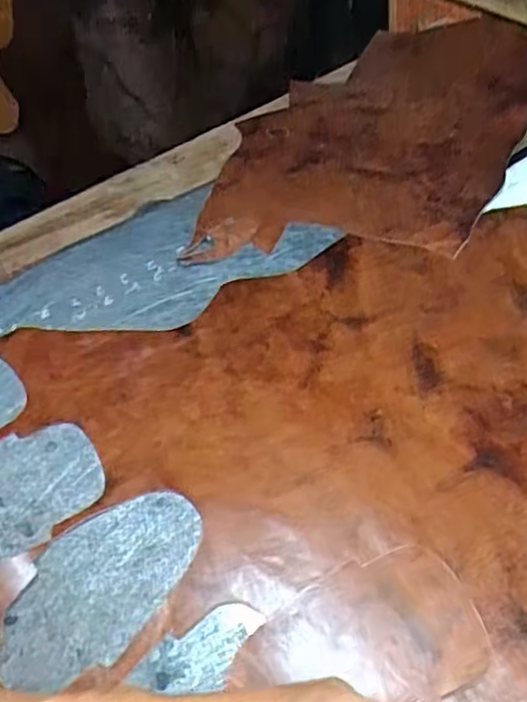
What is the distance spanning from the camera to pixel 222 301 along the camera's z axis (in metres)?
0.638

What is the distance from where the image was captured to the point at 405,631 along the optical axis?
40.9cm

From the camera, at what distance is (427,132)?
760mm

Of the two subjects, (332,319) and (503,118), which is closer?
(332,319)

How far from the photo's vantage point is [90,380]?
587mm

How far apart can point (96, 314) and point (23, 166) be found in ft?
3.103

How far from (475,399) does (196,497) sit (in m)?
0.230

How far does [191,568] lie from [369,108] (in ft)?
1.912

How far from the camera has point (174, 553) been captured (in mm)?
468

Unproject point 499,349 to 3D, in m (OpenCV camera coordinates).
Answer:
(0.198, -0.001, 0.555)

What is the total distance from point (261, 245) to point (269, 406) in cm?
21.4

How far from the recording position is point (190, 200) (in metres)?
0.747

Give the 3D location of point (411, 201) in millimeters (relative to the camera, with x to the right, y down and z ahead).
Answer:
(151, -153, 683)

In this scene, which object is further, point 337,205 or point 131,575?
point 337,205

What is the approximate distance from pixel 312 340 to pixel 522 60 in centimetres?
47.4

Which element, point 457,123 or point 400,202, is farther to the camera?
point 457,123

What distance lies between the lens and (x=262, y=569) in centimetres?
45.1

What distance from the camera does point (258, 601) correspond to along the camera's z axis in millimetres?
437

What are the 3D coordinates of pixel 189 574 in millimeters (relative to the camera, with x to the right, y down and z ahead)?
(-51, 153, 456)

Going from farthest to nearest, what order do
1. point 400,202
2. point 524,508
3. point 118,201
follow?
point 118,201
point 400,202
point 524,508

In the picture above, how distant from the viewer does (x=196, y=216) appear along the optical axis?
0.720m

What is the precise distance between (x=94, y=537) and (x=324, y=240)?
1.198ft

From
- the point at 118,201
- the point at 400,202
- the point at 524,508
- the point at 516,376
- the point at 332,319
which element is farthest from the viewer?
the point at 118,201
